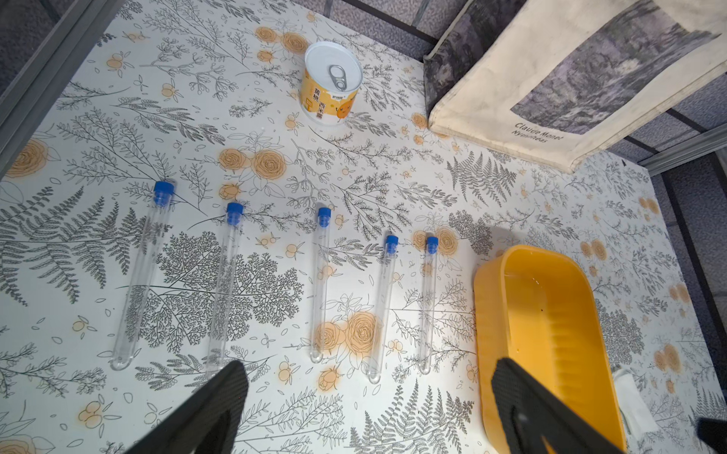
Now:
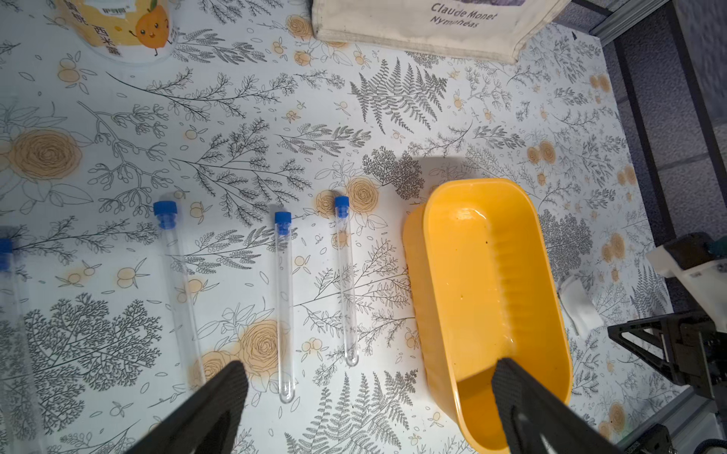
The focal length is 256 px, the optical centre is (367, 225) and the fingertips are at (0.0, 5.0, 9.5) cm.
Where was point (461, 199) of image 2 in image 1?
[526, 264]
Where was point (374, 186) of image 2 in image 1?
[455, 237]
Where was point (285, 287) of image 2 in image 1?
[384, 292]
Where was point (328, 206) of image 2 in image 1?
[421, 242]
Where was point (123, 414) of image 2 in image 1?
[268, 345]
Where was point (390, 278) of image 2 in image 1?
[459, 313]
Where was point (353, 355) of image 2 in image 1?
[424, 366]
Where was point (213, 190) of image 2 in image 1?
[351, 210]
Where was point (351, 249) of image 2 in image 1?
[433, 279]
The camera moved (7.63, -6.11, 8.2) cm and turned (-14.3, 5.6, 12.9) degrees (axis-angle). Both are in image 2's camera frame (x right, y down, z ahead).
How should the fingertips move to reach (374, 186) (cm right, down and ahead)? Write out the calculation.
Same point in image 1: (455, 237)
Lens distortion: small
Without the rotation = (455, 237) rotated by (14.3, -5.6, -12.9) degrees = (423, 156)
Disparity in x = 423 - 374 = 49 px
Pixels from centre = 423 - 367 = 56 px
Depth = (focal length * move right - pixels from centre * move ahead) / disparity = (256 * 7.63 - 56 * 8.2) / 49 = (1953.28 - 459.2) / 49 = 1494.08 / 49 = 30.5 cm
Right of the camera: about 0.9 cm
Down from the camera: about -4.4 cm
Offset = (right, down, depth) - fingertips = (0.9, -4.4, 30.5) - (0.0, 5.0, 9.5) = (0.9, -9.4, 21.0) cm
Between the fingers? no
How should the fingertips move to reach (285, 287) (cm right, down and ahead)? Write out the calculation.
Same point in image 1: (384, 292)
Lens distortion: small
Without the rotation = (384, 292) rotated by (14.3, -5.6, -12.9) degrees = (366, 225)
Disparity in x = 366 - 285 = 81 px
Pixels from centre = 366 - 367 = -1 px
Depth = (focal length * move right - pixels from centre * move ahead) / disparity = (256 * 7.63 - (-1) * 8.2) / 81 = (1953.28 - (-8.2)) / 81 = 1961.48 / 81 = 24.2 cm
Right of the camera: about -7.8 cm
Down from the camera: about 5.5 cm
Offset = (right, down, depth) - fingertips = (-7.8, 5.5, 24.2) - (0.0, 5.0, 9.5) = (-7.8, 0.5, 14.7) cm
Between the fingers? no
